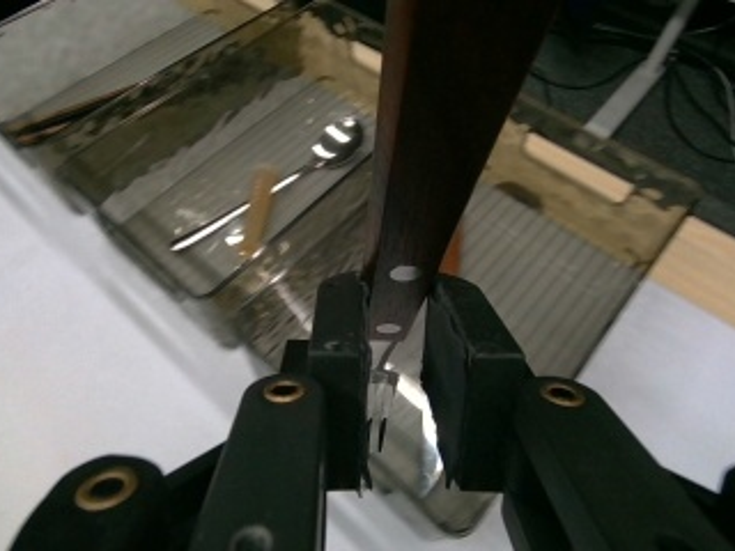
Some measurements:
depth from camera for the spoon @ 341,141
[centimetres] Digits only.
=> 40.5
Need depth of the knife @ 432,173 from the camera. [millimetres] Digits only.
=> 69
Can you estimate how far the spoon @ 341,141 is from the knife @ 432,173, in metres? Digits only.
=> 0.351
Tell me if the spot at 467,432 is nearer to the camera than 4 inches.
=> yes
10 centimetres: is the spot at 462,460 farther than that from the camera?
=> no
